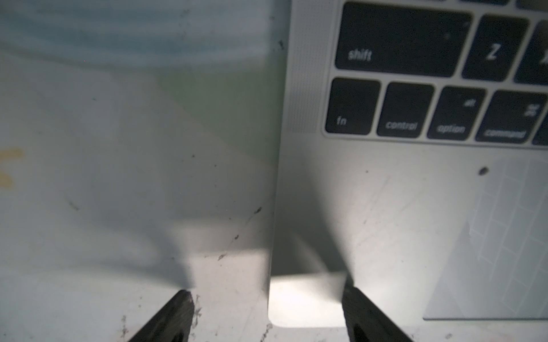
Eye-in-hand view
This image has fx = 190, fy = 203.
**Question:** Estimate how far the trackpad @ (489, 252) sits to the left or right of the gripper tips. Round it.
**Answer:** right by 0.10 meters

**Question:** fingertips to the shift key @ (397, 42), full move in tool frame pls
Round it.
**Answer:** right by 0.04 meters, up by 0.10 meters, forward by 0.01 meters

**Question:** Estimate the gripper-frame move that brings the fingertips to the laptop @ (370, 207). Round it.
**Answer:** right by 0.04 meters, up by 0.04 meters, forward by 0.01 meters

